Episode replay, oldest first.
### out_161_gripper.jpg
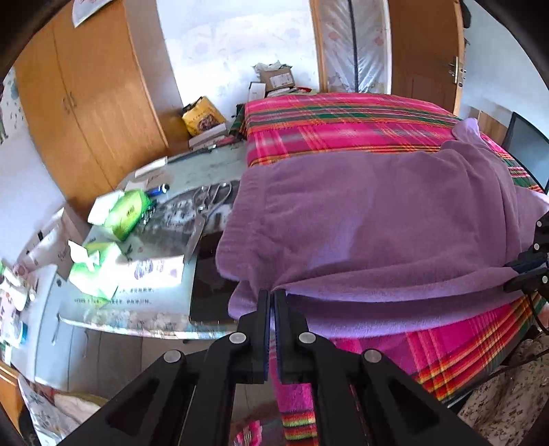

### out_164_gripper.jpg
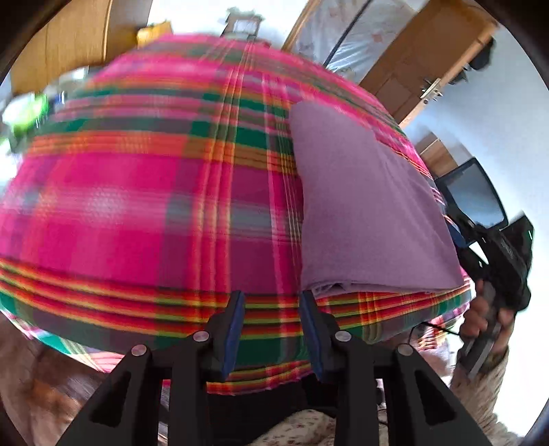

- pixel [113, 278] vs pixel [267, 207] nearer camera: Pixel [113, 278].
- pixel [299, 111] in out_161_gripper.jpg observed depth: 40.3 cm.
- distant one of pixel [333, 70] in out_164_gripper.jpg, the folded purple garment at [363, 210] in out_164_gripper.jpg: Pixel [333, 70] in out_164_gripper.jpg.
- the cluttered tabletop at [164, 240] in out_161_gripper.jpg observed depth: 37.8 cm.
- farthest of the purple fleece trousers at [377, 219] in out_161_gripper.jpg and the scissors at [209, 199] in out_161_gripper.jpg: The scissors.
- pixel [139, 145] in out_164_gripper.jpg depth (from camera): 15.6 cm.
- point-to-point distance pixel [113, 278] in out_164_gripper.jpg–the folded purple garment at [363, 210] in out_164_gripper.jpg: 19.2 cm.
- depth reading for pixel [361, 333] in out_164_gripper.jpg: 16.0 cm.
